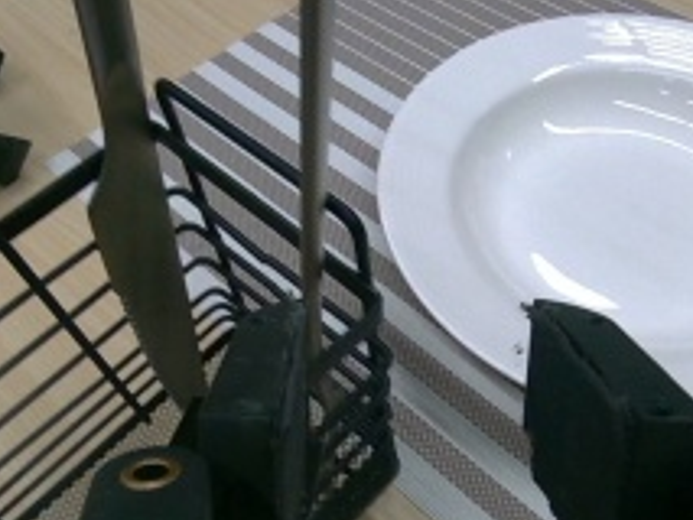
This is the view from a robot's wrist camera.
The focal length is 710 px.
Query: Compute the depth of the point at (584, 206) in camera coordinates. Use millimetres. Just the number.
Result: 307
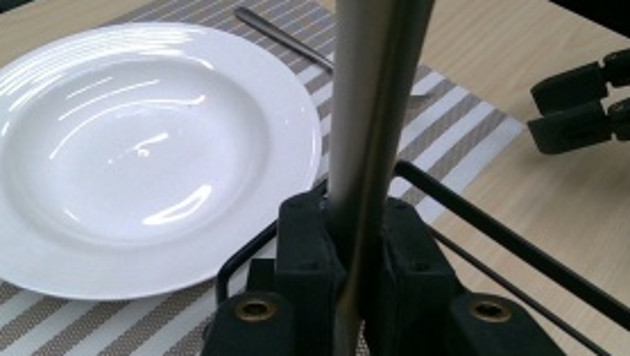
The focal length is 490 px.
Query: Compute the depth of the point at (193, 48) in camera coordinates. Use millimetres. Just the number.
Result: 339
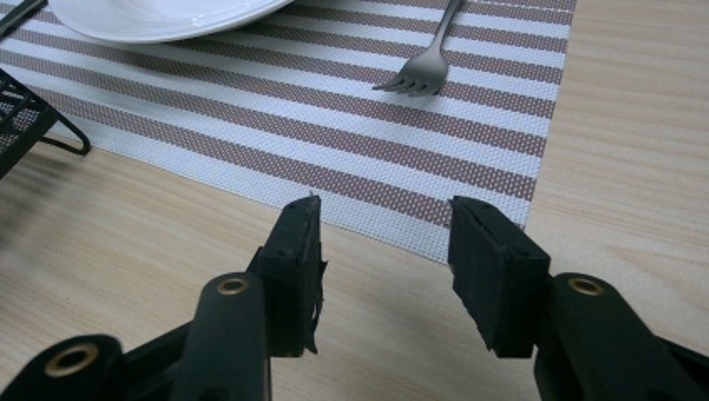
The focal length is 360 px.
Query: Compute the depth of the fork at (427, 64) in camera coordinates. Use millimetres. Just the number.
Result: 190
